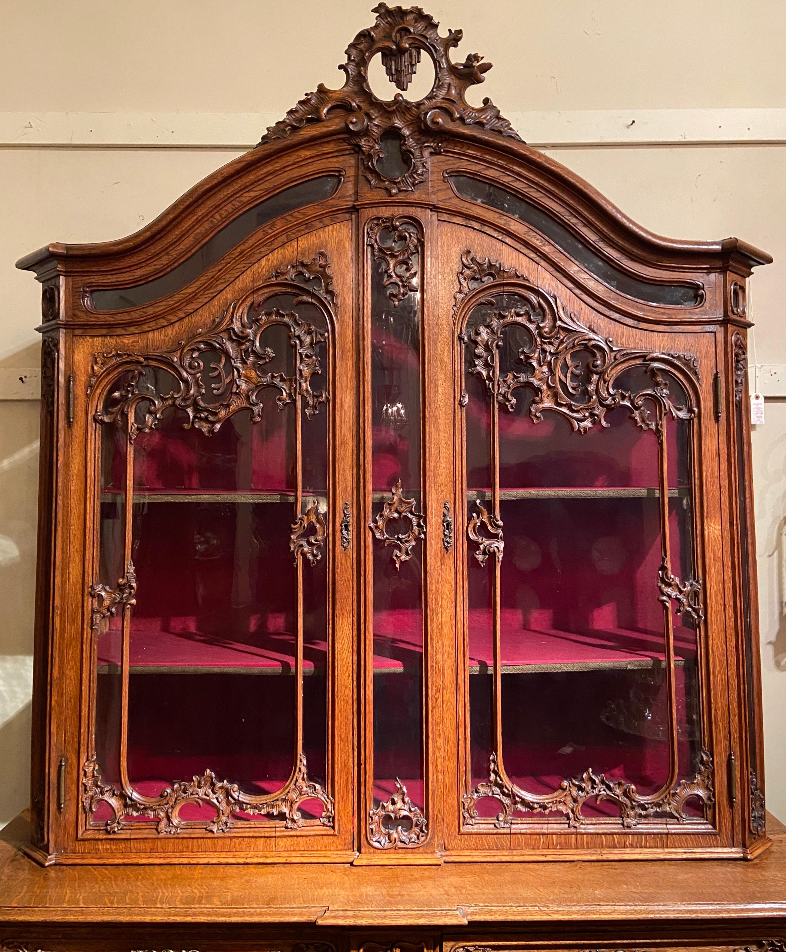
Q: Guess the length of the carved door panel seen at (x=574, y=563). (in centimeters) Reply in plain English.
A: Approximately 109 centimetres.
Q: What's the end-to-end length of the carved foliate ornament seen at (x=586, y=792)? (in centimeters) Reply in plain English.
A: Estimated 46 centimetres.
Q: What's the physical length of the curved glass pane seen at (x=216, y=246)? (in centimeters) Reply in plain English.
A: Around 53 centimetres, longest side.
